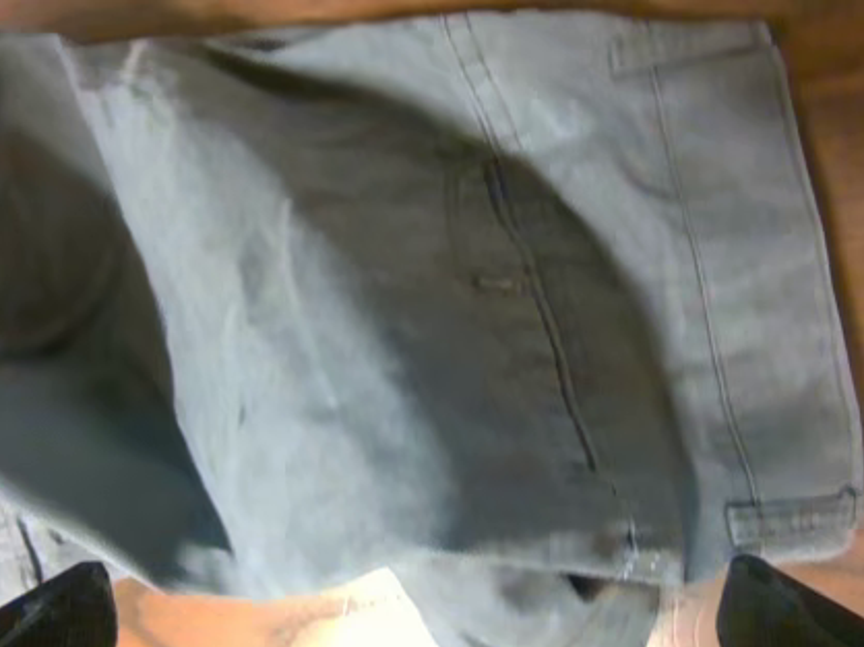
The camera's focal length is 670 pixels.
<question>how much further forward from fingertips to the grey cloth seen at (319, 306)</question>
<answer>~100 mm</answer>
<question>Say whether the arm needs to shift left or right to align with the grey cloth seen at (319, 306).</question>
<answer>left</answer>
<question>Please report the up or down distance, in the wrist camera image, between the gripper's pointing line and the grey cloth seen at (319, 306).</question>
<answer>up: 11 mm</answer>
